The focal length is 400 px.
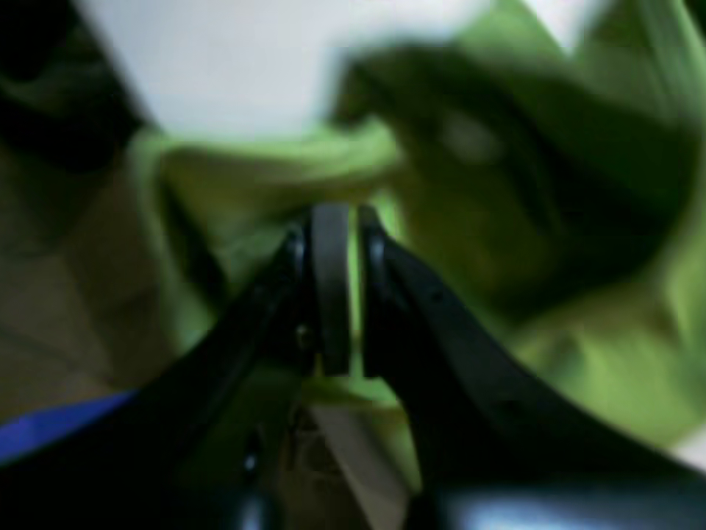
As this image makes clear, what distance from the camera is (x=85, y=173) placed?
0.985m

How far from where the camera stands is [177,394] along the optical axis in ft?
0.189

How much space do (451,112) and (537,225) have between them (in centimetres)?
6.0

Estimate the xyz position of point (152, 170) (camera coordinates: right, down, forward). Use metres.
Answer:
(-0.073, -0.034, 0.146)

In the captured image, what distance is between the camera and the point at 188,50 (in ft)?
0.650

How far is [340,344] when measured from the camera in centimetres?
9.7

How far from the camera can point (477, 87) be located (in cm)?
17.3

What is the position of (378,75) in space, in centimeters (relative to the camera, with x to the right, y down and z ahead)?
(1.2, -8.8, 18.7)

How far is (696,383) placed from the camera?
5.44 inches

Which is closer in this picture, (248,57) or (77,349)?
(248,57)

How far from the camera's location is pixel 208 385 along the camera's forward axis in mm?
59

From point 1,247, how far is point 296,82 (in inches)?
43.40

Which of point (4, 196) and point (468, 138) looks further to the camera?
point (4, 196)

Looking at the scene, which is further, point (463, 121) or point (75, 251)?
point (75, 251)

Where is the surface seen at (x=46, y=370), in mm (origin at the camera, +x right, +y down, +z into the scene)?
(-690, 238, 895)

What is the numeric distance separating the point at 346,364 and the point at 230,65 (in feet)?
0.550

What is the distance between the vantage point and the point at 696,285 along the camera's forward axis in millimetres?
136

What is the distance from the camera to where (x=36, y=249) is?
0.943 meters

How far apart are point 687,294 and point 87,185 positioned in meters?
1.157

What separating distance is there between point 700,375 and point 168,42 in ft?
0.869

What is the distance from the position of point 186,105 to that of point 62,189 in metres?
1.009
